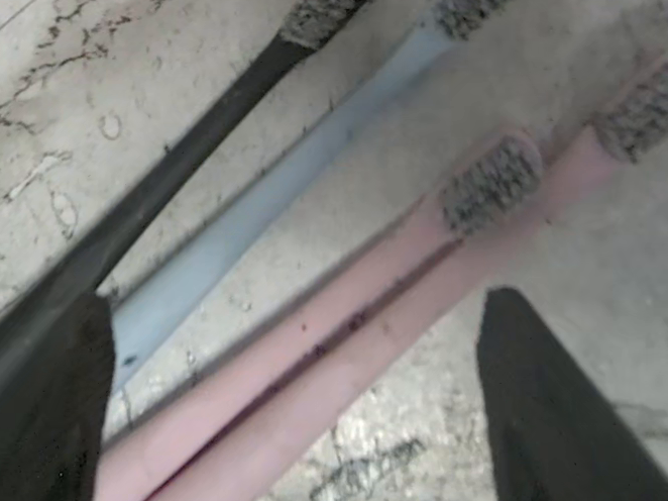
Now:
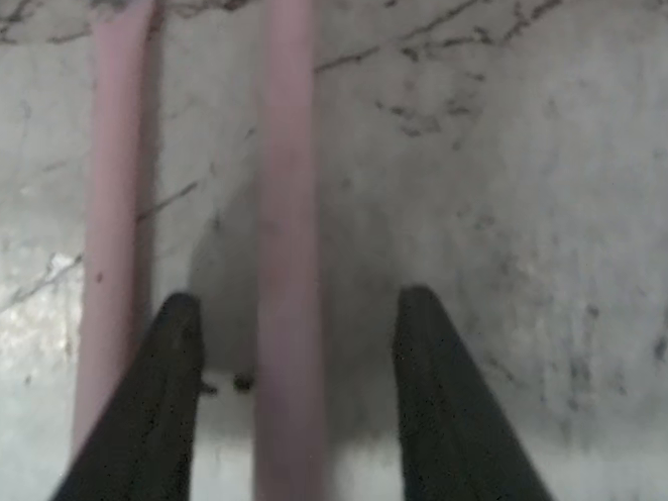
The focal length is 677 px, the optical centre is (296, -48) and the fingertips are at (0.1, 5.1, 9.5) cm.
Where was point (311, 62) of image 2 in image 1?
out of view
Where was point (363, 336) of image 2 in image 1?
[550, 75]
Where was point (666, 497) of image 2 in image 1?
out of view
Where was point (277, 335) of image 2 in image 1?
[482, 83]
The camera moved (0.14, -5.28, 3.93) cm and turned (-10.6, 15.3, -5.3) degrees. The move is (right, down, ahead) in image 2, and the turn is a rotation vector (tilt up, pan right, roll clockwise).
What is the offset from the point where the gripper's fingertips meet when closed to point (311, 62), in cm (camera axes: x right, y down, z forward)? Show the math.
In image 1: out of view, so can't triangulate
Depth ≈ 9.3 cm
Right of the camera = (x − centre x) × depth / focal length = (311 − 296) × 9.3 / 677 = 0.2 cm
Down from the camera = (y − centre y) × depth / focal length = (62 − (-48)) × 9.3 / 677 = 1.5 cm
Offset = (right, down, depth) − fingertips = (0.2, 1.5, 9.3) − (0.1, 5.1, 9.5) = (0.1, -3.6, -0.2) cm
Would the fingertips close on that exact spot? no
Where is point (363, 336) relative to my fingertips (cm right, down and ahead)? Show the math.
In image 1: (550, 75)
Lens distortion: small
Without the rotation = (550, 75) rotated by (10.6, -15.3, 5.3) degrees = (350, -42)
Shift in y = -42 − 336 = -378 px
Pixels from centre = -42 − (-48) = 6 px
Depth = (focal length × move down − pixels from centre × move ahead) / shift = (677 × (-5.28) − 6 × 3.93) / (-378) = (-3574.56 − 23.58) / (-378) = -3598.14 / (-378) = 9.5 cm
Right of the camera ≈ 0.9 cm
Down from the camera ≈ 5.0 cm
Offset = (right, down, depth) − fingertips = (0.9, 5.0, 9.5) − (0.1, 5.1, 9.5) = (0.8, -0.1, 0.0) cm
Would the fingertips close on that exact spot? yes
